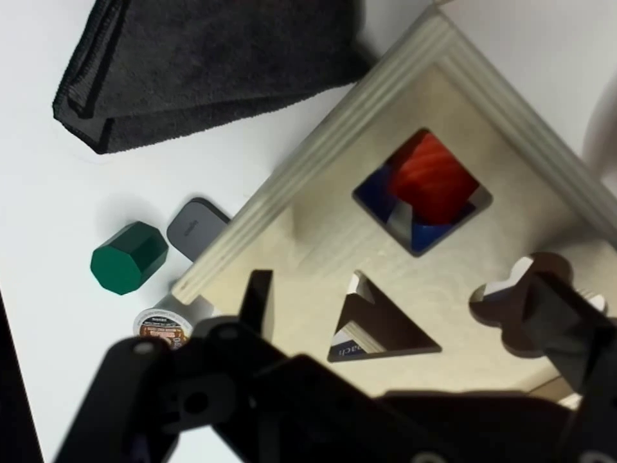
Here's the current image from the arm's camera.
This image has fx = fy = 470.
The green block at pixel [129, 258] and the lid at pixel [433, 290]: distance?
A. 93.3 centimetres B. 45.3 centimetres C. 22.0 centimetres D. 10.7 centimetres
C
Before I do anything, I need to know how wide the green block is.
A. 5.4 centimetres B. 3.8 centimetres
B
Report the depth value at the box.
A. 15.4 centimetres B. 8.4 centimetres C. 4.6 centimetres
A
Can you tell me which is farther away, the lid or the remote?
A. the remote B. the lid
A
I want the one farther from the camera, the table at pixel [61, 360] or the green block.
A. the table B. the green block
A
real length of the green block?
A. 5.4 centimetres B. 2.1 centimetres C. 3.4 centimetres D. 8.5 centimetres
A
